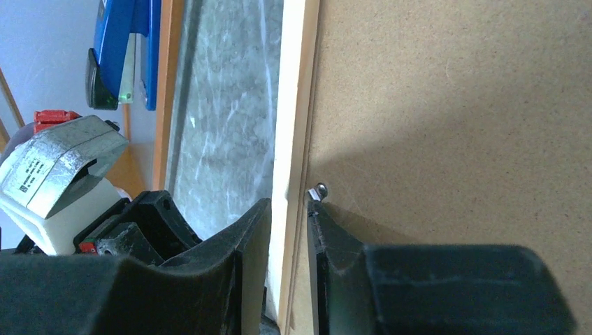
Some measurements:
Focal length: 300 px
how about the spot at (368, 98), is it farther than 0.054 m from the camera
Yes
how about the spot at (27, 168), is it farther than 0.099 m from the camera
Yes
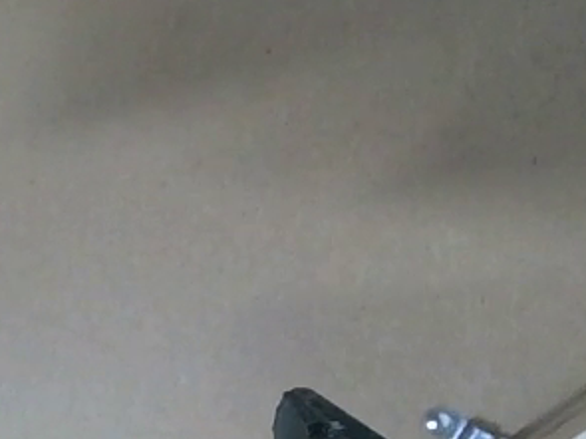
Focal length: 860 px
how about the spot at (527, 420), is it farther than 0.44 m from the camera
No
how about the spot at (211, 428), is it farther than 0.4 m from the camera
No
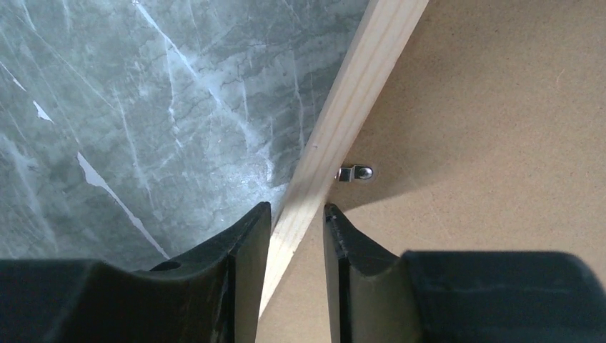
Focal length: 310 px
how about the spot at (262, 184), is it farther than 0.11 m from the camera
Yes
how about the spot at (326, 321), is it farther than 0.3 m from the camera
No
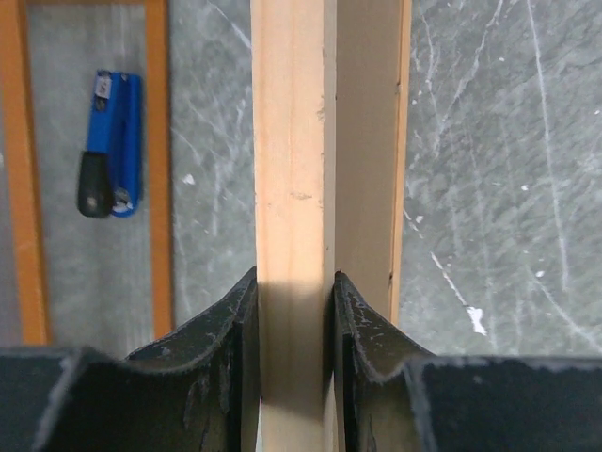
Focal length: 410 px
how about the spot at (546, 185), is it farther than 0.2 m from the camera
Yes
how about the spot at (155, 272), is it farther than 0.32 m from the camera
Yes
